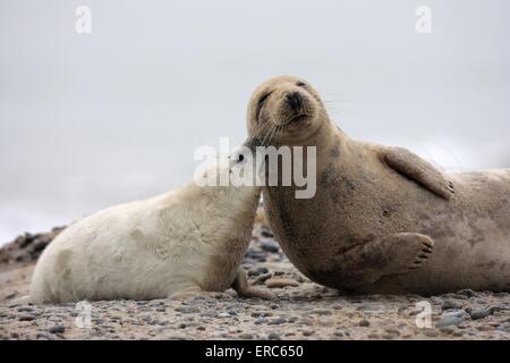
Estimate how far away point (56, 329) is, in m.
6.859
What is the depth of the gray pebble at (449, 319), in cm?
700.8
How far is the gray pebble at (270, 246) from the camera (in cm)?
1291.8
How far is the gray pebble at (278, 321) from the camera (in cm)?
708.2
